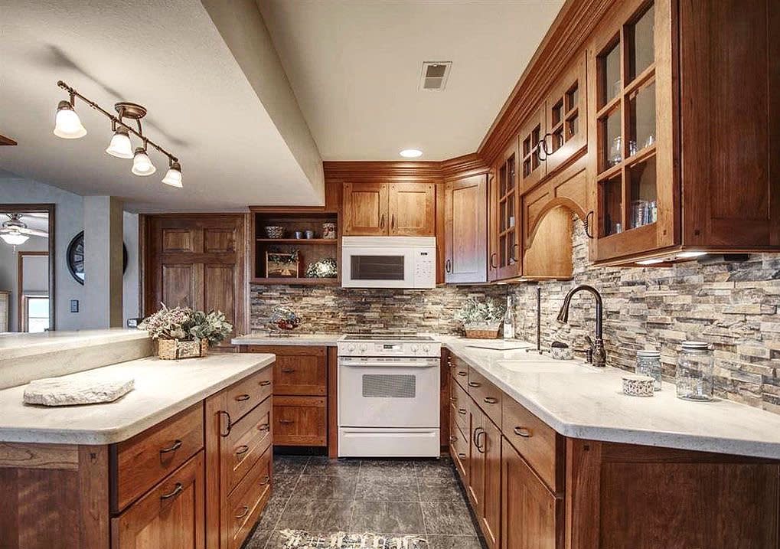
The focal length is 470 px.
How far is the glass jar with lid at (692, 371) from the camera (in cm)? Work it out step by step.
Edges: (696, 341), (693, 400)
Physical span ~ 18.8 cm
Span in pixels = sqrt((696 - 693)**2 + (400 - 341)**2) = 59 px
Distance from the camera = focal length * physical span / span in pixels = 470 * 18.8 / 59 = 149.8 cm
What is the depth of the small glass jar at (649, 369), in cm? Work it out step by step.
Edges: (655, 349), (655, 391)
Physical span ~ 15.3 cm
Span in pixels = 391 - 349 = 42 px
Distance from the camera = focal length * physical span / span in pixels = 470 * 15.3 / 42 = 171.2 cm
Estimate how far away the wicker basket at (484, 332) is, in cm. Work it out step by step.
Edges: (464, 333), (500, 333)
Physical span ~ 29.2 cm
Span in pixels = 500 - 464 = 36 px
Distance from the camera = focal length * physical span / span in pixels = 470 * 29.2 / 36 = 381.2 cm
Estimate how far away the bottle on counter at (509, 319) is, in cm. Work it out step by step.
Edges: (509, 295), (509, 338)
Physical span ~ 35.9 cm
Span in pixels = 338 - 295 = 43 px
Distance from the camera = focal length * physical span / span in pixels = 470 * 35.9 / 43 = 392.4 cm
